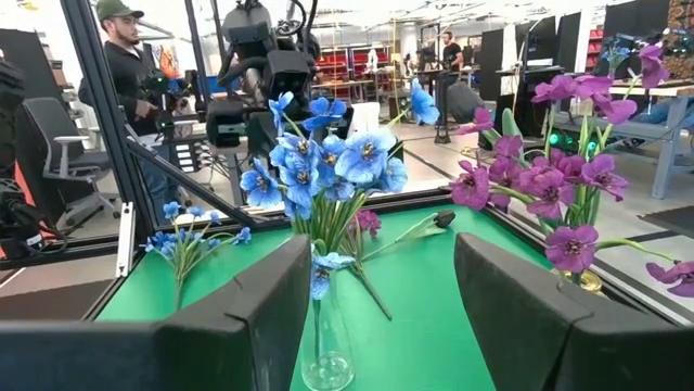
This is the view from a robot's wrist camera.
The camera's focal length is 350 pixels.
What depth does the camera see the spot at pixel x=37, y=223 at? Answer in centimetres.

About 70.7 centimetres from the camera.

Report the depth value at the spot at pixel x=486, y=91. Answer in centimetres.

461.6 centimetres, roughly.

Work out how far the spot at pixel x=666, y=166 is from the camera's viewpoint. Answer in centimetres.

It's 262.4 centimetres away.

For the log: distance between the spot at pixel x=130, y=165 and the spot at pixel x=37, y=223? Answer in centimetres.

They're about 24.0 centimetres apart.

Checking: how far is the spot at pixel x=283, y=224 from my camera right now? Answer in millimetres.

Around 764 millimetres.

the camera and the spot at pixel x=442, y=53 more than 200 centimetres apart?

yep

